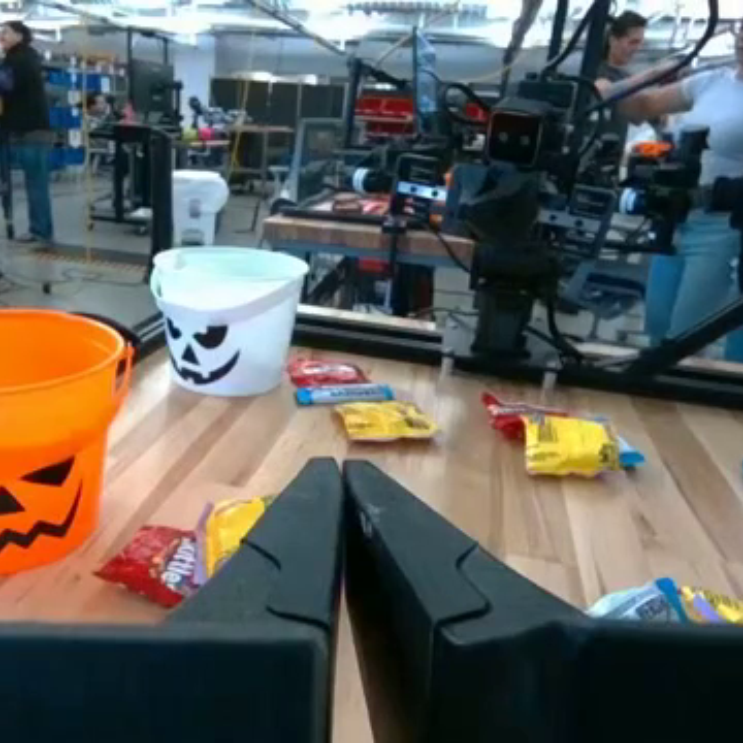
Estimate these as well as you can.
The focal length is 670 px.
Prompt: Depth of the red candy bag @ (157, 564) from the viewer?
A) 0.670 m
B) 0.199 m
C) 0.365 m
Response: C)

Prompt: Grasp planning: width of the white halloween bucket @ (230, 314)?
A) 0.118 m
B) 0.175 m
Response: A)

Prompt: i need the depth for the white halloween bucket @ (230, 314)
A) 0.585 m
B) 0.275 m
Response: A)

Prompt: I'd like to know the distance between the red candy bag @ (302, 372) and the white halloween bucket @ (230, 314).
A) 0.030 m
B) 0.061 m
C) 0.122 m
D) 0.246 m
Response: C)

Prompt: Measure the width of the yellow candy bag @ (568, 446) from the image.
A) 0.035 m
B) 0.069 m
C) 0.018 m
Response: B)

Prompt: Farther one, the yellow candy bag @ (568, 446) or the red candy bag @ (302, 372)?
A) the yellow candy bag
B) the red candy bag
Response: B)

